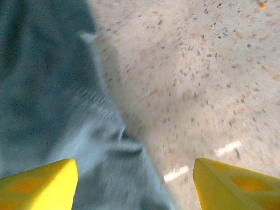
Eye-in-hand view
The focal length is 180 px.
### Find the left/right offset of the hem at pixel <117, 145> relative to the tips of the gripper. Give it in cm. Number only. Positive means right.
-1.3

### Along the line the hand is pointing, how far ahead of the fingertips does the hem at pixel <117, 145> lie in cm? Number only.
4.2

